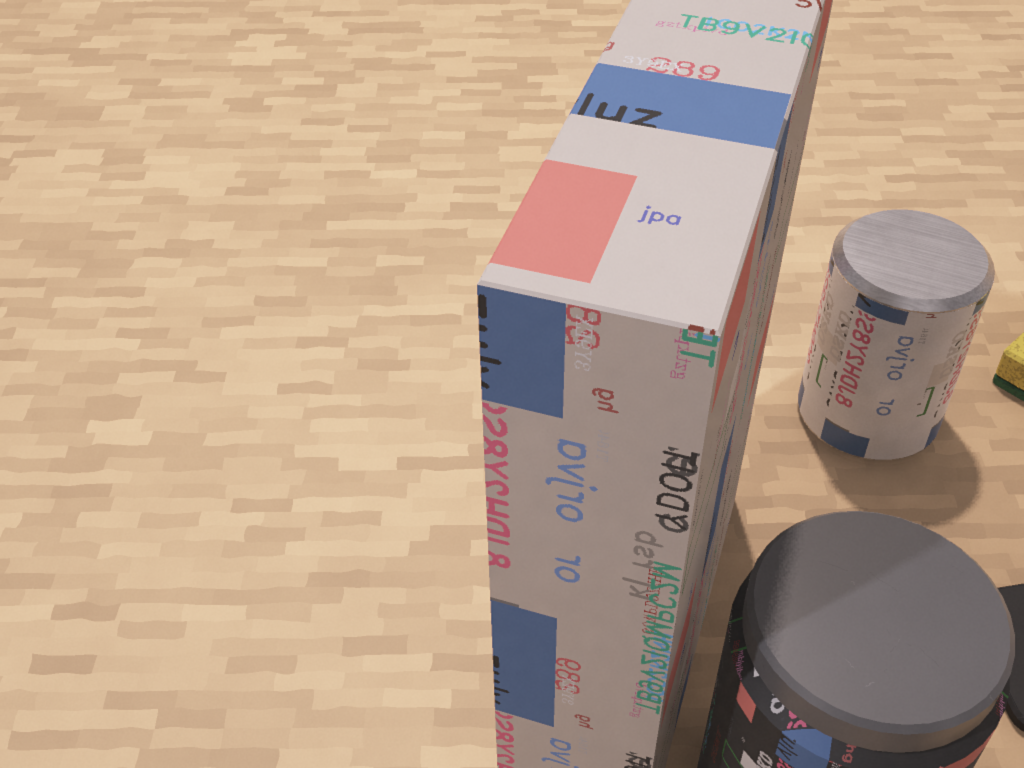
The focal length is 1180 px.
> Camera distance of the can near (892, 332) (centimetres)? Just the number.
54.1
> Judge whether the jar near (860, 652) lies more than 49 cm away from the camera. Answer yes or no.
no
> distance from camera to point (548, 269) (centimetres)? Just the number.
25.9
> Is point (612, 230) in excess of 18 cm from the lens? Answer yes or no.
yes
